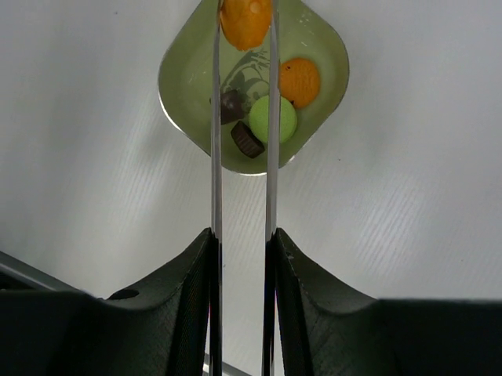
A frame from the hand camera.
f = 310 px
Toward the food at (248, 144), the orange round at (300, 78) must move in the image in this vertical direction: down.
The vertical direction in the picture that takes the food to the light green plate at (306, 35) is up.
